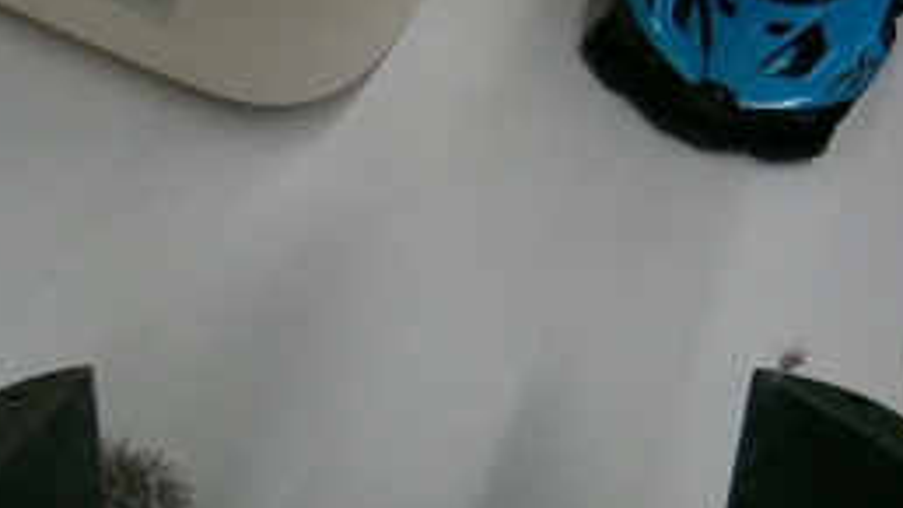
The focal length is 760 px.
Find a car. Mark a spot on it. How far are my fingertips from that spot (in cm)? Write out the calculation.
Where the fingertips would meet: pixel (415, 404), depth ≈ 11.4 cm
Car: pixel (740, 40), depth ≈ 18.1 cm
Ahead = object depth - fingertip depth = 18.1 - 11.4 = 6.7 cm
Right of the fingertips ≈ 8.4 cm
Down from the fingertips ≈ -8.3 cm
Total distance = √(ahead² + right² + down²) = √(6.7² + 8.4² + (-8.3)²) = 13.6 cm
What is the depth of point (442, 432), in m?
0.152
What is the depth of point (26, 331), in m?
0.150
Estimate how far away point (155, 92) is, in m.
0.178
